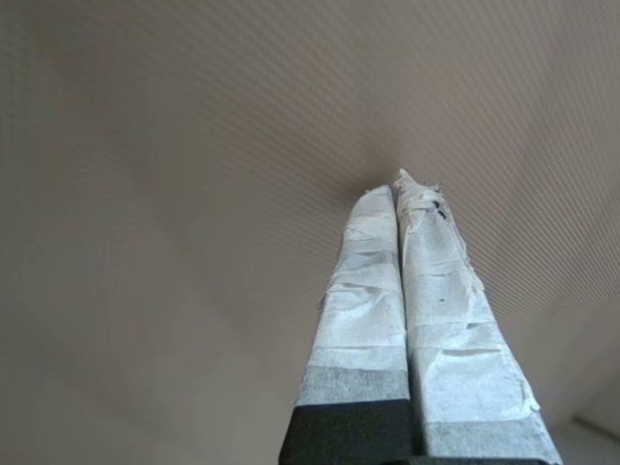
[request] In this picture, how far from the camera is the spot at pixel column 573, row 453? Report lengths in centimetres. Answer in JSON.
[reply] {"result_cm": 71.5}
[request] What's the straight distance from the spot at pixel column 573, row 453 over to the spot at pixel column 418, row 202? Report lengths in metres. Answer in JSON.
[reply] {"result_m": 0.757}
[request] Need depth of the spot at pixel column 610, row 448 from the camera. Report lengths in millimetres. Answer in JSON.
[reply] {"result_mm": 710}
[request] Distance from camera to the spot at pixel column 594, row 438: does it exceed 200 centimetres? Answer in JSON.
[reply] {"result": false}
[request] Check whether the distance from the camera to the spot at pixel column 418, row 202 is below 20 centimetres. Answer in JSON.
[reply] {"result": true}
